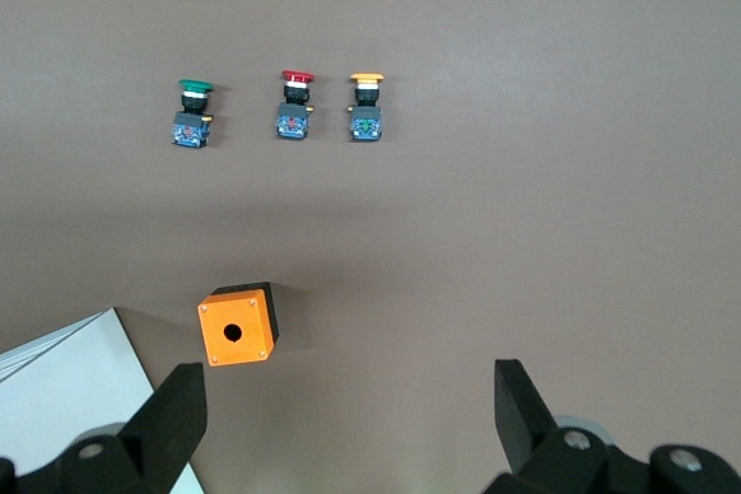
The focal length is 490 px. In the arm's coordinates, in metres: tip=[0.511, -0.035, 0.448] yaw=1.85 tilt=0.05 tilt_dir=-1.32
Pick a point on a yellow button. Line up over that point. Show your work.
Yellow button: pixel (367, 111)
Where the gripper would land: (389, 196)
Gap right in the picture ≈ -0.024 m
Gap up in the picture ≈ 0.104 m
Picture right, in the arm's axes = (cos(yaw), sin(yaw)) = (cos(1.85), sin(1.85)) = (-0.276, 0.961)
Picture up, in the arm's axes = (-sin(yaw), cos(yaw)) = (-0.961, -0.276)
Move = gap right * picture right + gap up * picture up = -0.024 * (-0.276, 0.961) + 0.104 * (-0.961, -0.276) = (-0.093, -0.052) m
New position = tip + move = (0.511, -0.035) + (-0.093, -0.052) = (0.418, -0.087) m
Length of the move = sqrt((-0.093)^2 + (-0.052)^2) = 0.107 m
Lined up before the move (within 0.02 m)? 0.107 >= 0.02, so no
